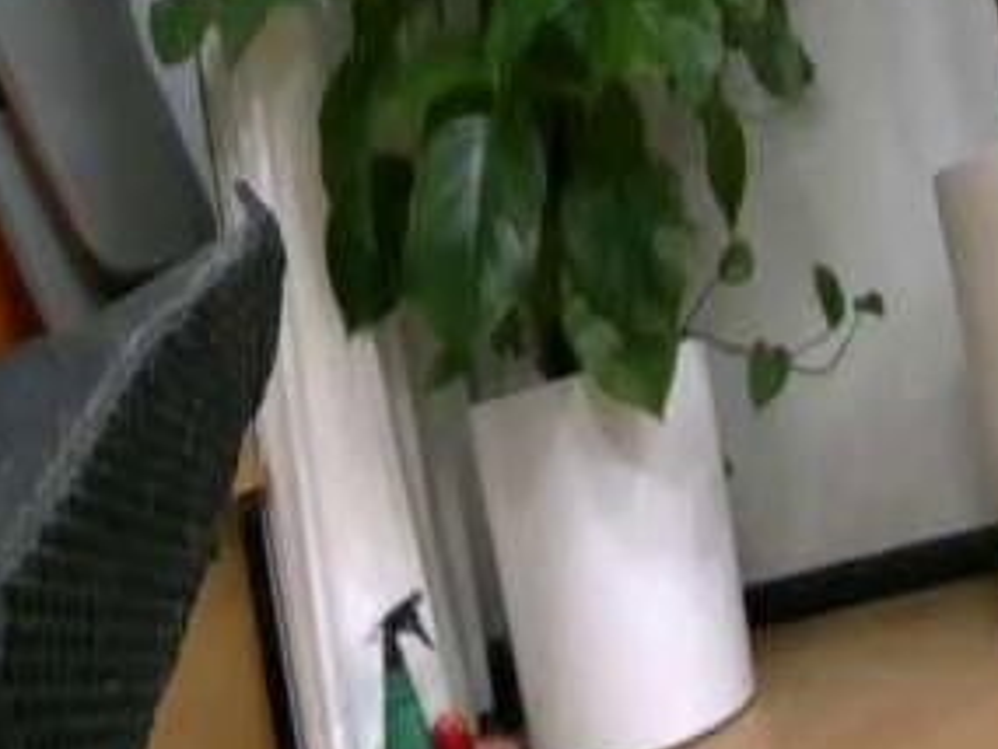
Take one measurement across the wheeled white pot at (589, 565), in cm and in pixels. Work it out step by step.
True size ≈ 34.2 cm
Opposite edges: (503, 582), (733, 538)
Apparent size = √((733 - 503)² + (582 - 538)²) = 234 px
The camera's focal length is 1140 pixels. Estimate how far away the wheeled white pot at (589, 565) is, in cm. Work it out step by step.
Distance = focal length × true size / apparent size = 1140 × 34.2 / 234 = 166.6 cm
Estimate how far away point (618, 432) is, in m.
1.603
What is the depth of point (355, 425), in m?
1.753
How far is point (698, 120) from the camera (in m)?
2.030
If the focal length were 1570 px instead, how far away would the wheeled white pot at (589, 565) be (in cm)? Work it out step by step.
Distance = focal length × true size / apparent size = 1570 × 34.2 / 234 = 229.5 cm
